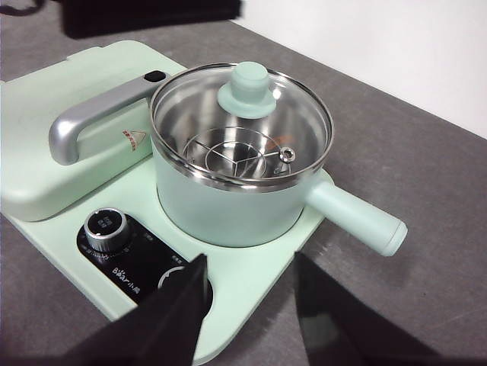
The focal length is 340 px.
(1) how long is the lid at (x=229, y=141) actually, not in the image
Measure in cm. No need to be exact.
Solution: It comes to about 15 cm.
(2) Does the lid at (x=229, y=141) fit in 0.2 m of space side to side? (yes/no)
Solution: Yes
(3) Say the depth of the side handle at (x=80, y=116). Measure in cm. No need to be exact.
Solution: The camera is 29 cm from the side handle at (x=80, y=116).
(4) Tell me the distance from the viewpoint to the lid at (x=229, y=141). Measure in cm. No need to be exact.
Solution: Roughly 35 cm.
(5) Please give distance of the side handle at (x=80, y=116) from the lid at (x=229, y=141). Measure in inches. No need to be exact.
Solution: It's about 5 in.
